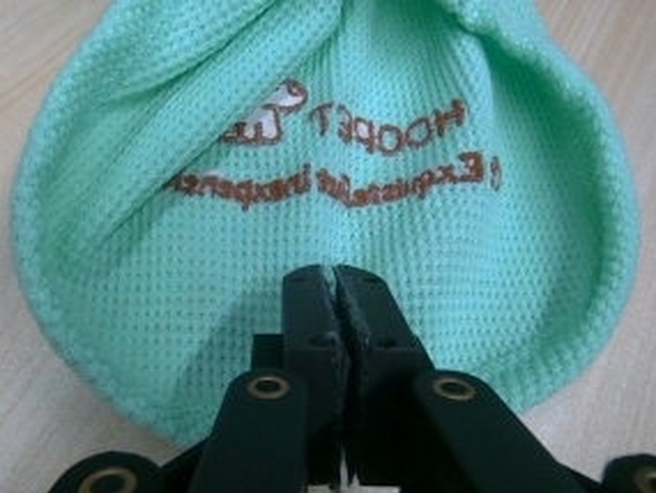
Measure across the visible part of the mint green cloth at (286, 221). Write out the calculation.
Physical span ≈ 12.6 cm
Endpoints: (14, 221), (636, 221)
Apparent span = 636 - 14 = 622 px
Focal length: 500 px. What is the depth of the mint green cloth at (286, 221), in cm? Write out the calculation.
Distance = focal length · physical span / apparent span = 500 · 12.6 / 622 = 10.1 cm
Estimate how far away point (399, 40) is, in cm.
11.8
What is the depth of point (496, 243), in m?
0.103
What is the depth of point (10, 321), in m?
0.107
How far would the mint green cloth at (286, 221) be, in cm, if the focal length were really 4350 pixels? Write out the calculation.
Distance = focal length · physical span / apparent span = 4350 · 12.6 / 622 = 88.1 cm
